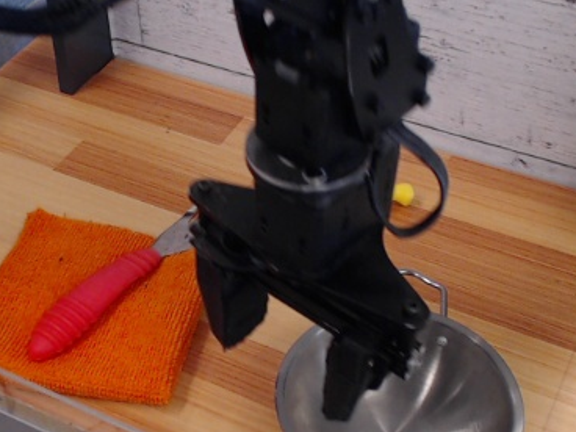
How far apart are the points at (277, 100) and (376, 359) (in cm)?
10.1
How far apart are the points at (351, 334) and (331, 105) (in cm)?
8.7
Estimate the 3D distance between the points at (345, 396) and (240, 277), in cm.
6.1
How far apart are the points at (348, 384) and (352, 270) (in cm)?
4.1
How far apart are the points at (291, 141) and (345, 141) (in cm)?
1.6
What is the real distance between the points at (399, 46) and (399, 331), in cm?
9.7
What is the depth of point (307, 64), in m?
0.27
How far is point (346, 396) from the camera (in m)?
0.34
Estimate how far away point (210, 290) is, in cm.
36.3
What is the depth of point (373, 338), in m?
0.32
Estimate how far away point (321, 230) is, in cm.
30.4
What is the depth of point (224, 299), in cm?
36.1
